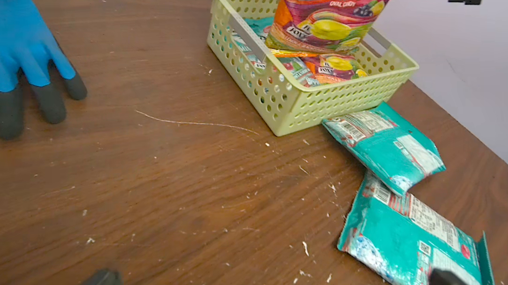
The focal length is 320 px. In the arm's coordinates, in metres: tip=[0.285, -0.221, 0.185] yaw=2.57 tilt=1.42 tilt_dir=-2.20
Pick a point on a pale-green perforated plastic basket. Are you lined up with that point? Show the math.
Pale-green perforated plastic basket: at (307, 103)
Going straight down, the gripper lands: below the image
Gap right in the image ≈ 0.087 m
Gap up in the image ≈ 0.253 m
Image right, in the arm's axes = (cos(yaw), sin(yaw)) = (cos(2.57), sin(2.57)) = (-0.841, 0.541)
Image up, in the arm's axes = (-sin(yaw), cos(yaw)) = (-0.541, -0.841)
Move = gap right · image right + gap up · image up = 0.087 · (-0.841, 0.541) + 0.253 · (-0.541, -0.841) = (-0.210, -0.166) m
Goal = tip + move = (0.285, -0.221) + (-0.210, -0.166) = (0.075, -0.387) m
Length of the move = √((-0.210)² + (-0.166)²) = 0.268 m
Lined up (within 0.02 m)? 0.268 ≥ 0.02, so no
